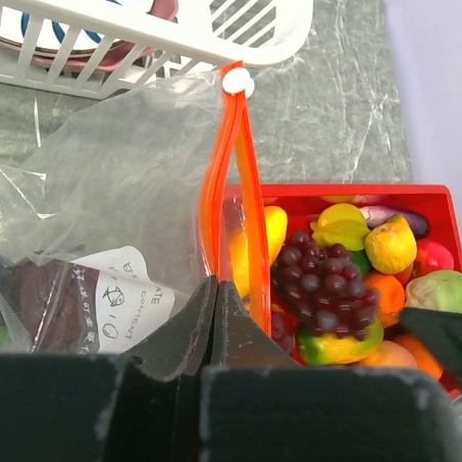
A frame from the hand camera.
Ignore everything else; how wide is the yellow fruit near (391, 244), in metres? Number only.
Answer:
0.062
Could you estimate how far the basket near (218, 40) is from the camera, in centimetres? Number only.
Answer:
27.0
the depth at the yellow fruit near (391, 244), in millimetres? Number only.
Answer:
481
